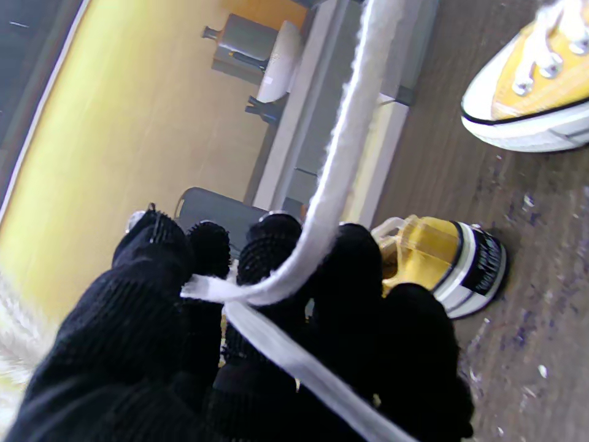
<question>which is nearer, pixel (261,93) or pixel (26,321)
Answer in a sentence.</question>
<answer>In the depth comparison of pixel (261,93) and pixel (26,321), the closer one is pixel (26,321).</answer>
<question>In this picture, how far from the camera is pixel (46,246) (cm)? Answer in a sentence.</question>
<answer>The distance from the camera to pixel (46,246) is 41.1 cm.</answer>
<question>How far is pixel (51,208) to pixel (573,288) (cm)? Answer in a sentence.</question>
<answer>Pixel (51,208) and pixel (573,288) sit about 52.8 cm from each other.</answer>
<question>Depth estimate for pixel (51,208), please. Give it in cm. Answer in a sentence.</question>
<answer>The range from the camera to pixel (51,208) is 42.1 cm.</answer>
<question>Based on this photo, what's the distance between pixel (46,246) and pixel (211,120) (cm)? Answer in a sentence.</question>
<answer>The real-world distance between pixel (46,246) and pixel (211,120) is approximately 29.7 cm.</answer>
